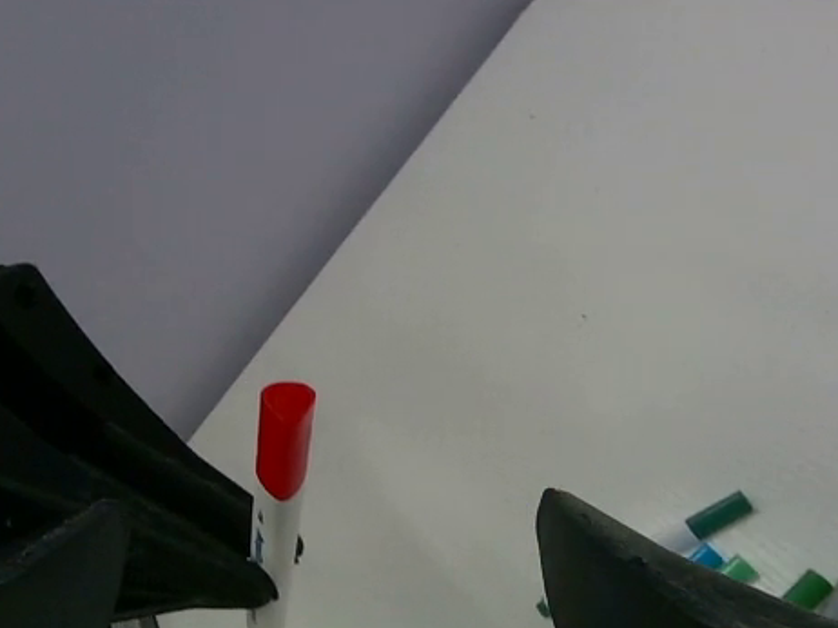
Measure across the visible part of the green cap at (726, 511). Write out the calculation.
Actual size ≈ 3.1 cm
Opposite edges: (692, 531), (748, 499)
Size in pixels = √((748 - 692)² + (531 - 499)²) = 64 px
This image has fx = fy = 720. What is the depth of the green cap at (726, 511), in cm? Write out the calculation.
Distance = focal length × actual size / size in pixels = 720 × 3.1 / 64 = 34.9 cm
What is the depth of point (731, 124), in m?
0.469
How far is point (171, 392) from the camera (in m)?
0.790
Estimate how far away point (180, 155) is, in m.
0.678
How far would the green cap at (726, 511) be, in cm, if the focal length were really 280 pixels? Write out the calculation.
Distance = focal length × actual size / size in pixels = 280 × 3.1 / 64 = 13.6 cm
